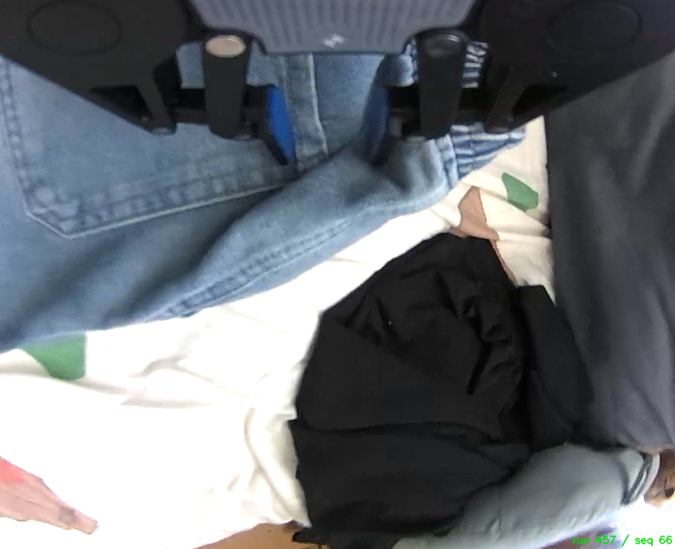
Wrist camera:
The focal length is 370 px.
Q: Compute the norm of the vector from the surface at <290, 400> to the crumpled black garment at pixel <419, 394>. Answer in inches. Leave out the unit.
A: 3.8
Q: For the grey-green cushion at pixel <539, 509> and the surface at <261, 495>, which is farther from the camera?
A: surface at <261, 495>
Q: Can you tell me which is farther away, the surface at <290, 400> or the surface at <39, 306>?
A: surface at <290, 400>
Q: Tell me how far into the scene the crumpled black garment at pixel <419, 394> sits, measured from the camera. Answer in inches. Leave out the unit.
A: 10.5
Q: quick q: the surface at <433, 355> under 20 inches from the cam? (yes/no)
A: Yes.
